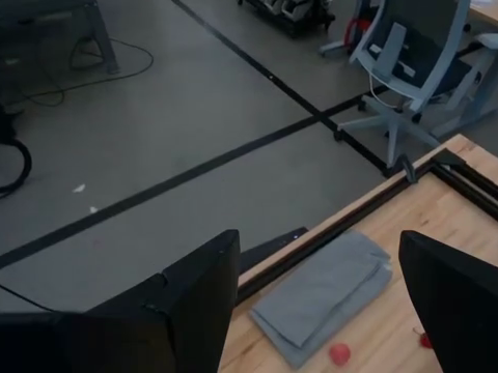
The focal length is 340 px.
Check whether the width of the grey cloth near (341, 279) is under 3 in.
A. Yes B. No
B
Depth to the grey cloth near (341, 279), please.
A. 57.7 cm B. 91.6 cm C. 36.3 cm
A
